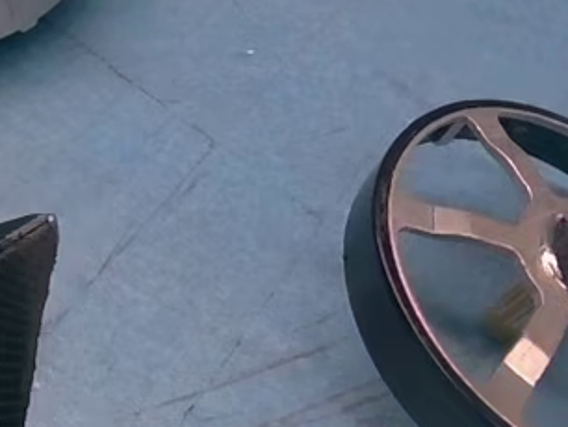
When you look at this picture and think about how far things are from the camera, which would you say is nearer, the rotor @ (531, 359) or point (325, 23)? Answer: the rotor @ (531, 359)
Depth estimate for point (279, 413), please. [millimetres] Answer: 156 mm
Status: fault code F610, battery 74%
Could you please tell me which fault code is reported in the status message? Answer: Fault code F610
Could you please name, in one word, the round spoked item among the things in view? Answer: Wheel
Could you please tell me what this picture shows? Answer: A metallic spoked wheel with a dark rim rests on a scuffed blue surface, with a dark ribbed object at the left edge and part of a pale object in the top left corner.
